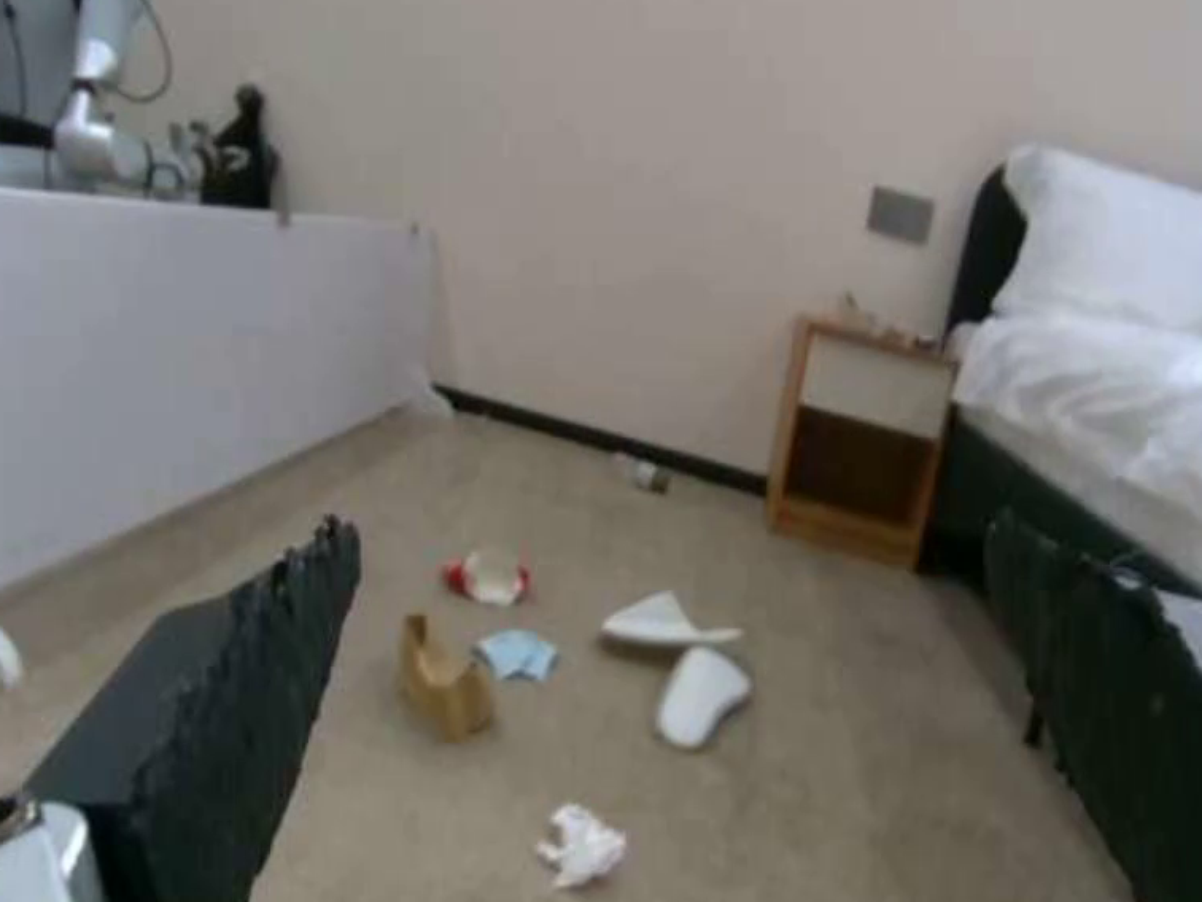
Input: Report the depth value at the cardboard scrap. Measure in meters.
Output: The depth is 1.10 meters.
Input: Which is farther from the spot the photo was taken from, the white tissue or the light-blue mask?
Output: It's the light-blue mask.
Input: Say which is more distant from the camera: the small bottle or the red-and-white packet.
Output: That would be the small bottle.
Input: How much is the width of the cardboard scrap? Measure in meters.
Output: 0.10 meters, roughly.
